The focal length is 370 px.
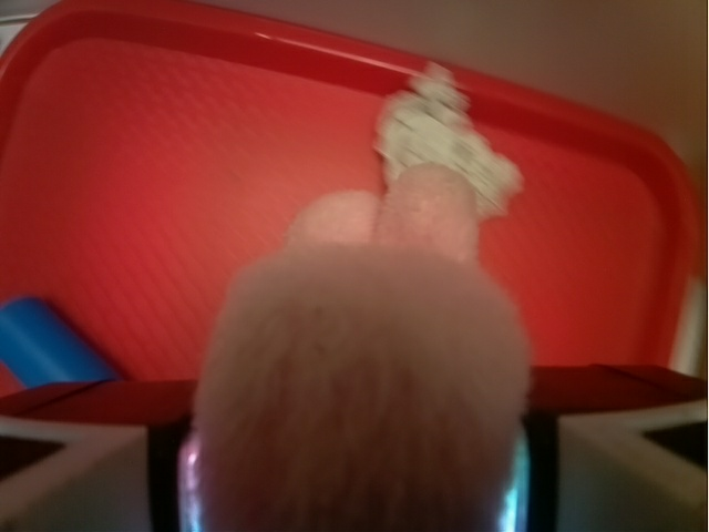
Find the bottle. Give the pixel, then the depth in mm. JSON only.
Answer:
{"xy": [44, 345], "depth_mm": 193}

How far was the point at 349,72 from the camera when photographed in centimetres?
22.1

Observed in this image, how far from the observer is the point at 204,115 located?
22.3 centimetres

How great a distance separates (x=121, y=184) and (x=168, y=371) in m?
0.12

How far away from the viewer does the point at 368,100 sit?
229 mm

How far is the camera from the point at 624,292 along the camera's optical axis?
0.24 metres

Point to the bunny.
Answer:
(360,389)

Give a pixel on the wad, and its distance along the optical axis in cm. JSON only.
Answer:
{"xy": [443, 139], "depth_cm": 22.6}

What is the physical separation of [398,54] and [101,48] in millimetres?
186

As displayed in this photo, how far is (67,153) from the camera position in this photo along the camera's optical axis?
214 mm

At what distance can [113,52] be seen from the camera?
215mm

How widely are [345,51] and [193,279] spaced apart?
0.17 metres

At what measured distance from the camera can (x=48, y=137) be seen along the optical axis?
0.696 feet

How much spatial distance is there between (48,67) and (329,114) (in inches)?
7.17

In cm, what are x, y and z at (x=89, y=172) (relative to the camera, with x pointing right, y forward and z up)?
(-15.3, 21.6, 6.1)

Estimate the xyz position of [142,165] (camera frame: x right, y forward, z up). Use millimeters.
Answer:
(-120, 220, 65)

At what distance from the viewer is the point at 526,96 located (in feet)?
0.72
